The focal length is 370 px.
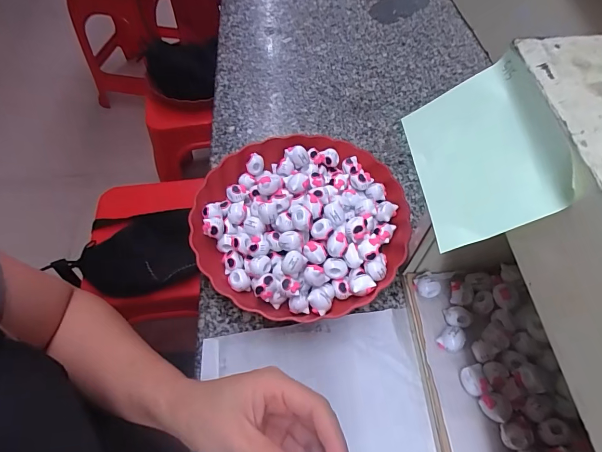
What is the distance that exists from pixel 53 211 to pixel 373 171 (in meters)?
1.765

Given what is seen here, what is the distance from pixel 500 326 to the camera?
1.254ft

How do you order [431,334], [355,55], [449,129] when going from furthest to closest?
[355,55] → [431,334] → [449,129]

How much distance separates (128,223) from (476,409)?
0.712 metres

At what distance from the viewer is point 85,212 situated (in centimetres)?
174.1

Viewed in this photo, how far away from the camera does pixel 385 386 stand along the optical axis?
0.371m

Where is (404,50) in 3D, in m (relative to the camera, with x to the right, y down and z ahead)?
(0.200, -0.340, 0.722)

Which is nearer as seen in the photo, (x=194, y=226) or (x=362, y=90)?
(x=194, y=226)

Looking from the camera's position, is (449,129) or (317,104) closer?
(449,129)

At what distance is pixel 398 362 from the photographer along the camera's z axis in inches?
14.90

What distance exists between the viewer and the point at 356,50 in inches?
28.16

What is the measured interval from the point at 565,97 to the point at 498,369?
26.3 cm

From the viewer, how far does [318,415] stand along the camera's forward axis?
22.2cm

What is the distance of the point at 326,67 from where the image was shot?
0.675 meters

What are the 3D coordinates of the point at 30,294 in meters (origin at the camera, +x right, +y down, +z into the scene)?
(-0.228, 0.058, 0.313)

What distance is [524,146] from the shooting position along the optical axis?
0.187m

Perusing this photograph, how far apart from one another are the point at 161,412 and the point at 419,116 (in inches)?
10.39

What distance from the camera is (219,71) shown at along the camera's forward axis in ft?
2.183

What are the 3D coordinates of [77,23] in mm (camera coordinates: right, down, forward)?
(-1075, -971, 1790)

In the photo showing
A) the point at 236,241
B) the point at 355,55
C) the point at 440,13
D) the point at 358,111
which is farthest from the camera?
the point at 440,13

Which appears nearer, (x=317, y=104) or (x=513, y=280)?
(x=513, y=280)

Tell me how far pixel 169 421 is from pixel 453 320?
27.8 centimetres

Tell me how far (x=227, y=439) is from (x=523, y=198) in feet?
0.703
